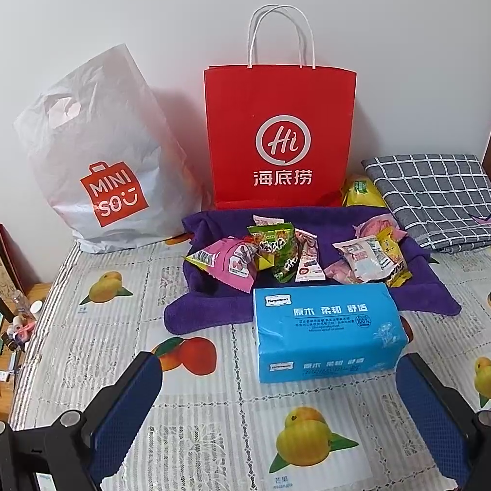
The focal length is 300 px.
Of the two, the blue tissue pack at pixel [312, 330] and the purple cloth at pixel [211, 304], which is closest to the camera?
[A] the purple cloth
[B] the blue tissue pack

[B] the blue tissue pack

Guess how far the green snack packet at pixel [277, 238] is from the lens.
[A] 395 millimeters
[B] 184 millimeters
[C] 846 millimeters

[A] 395 millimeters

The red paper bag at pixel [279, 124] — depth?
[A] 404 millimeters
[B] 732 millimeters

[A] 404 millimeters

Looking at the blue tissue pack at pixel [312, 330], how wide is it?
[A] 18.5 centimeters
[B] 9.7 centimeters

[B] 9.7 centimeters

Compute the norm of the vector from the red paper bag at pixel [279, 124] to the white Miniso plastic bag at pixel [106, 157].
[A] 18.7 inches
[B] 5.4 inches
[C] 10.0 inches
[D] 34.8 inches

[C] 10.0 inches

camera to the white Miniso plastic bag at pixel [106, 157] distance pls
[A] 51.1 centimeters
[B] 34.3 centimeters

[B] 34.3 centimeters

